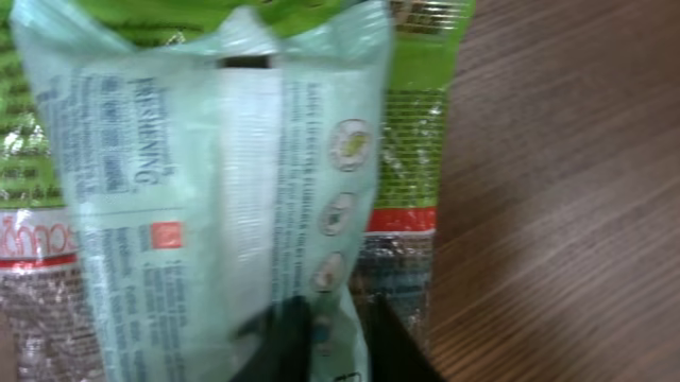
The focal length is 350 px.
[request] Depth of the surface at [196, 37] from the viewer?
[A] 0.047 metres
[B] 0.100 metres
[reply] [B] 0.100 metres
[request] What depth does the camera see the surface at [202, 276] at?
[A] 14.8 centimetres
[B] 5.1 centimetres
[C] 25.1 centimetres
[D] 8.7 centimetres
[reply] [D] 8.7 centimetres
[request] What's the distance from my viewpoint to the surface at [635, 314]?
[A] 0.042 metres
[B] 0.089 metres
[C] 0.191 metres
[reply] [C] 0.191 metres
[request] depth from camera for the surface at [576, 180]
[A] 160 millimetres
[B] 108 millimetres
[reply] [A] 160 millimetres
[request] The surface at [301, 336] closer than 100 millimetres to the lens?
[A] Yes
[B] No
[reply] [A] Yes
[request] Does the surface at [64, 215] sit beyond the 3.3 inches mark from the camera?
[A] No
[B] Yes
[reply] [B] Yes
